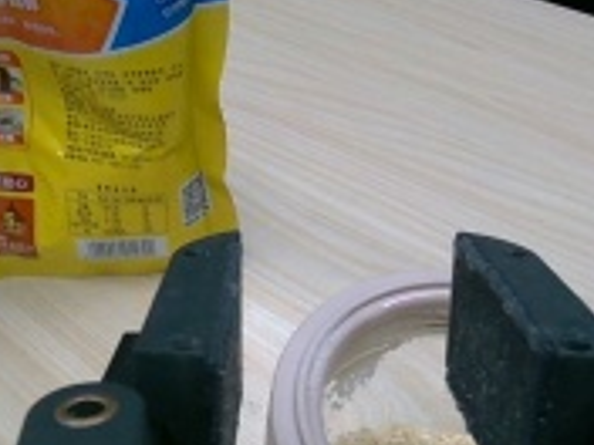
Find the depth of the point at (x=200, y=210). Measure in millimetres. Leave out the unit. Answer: 278
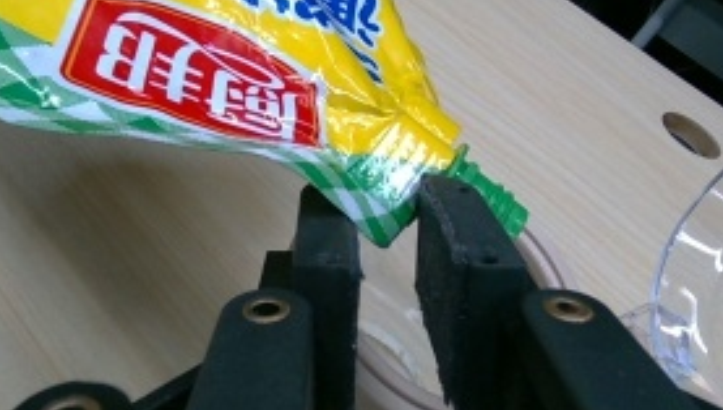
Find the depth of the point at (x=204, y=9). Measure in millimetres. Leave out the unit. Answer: 106
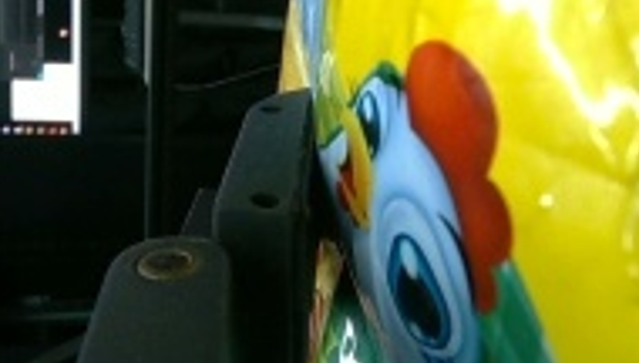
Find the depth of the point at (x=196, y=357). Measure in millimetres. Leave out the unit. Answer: 73
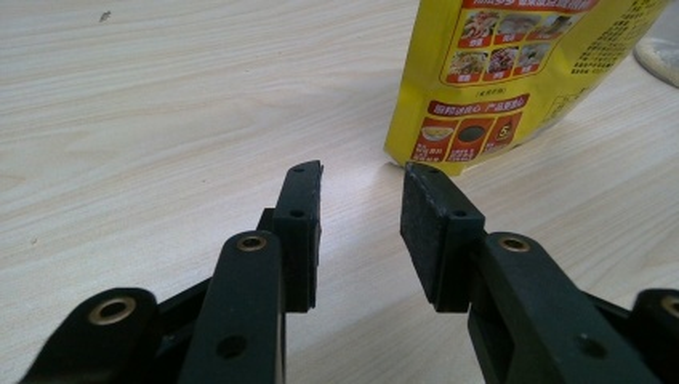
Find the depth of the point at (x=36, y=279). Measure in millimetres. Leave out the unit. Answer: 141
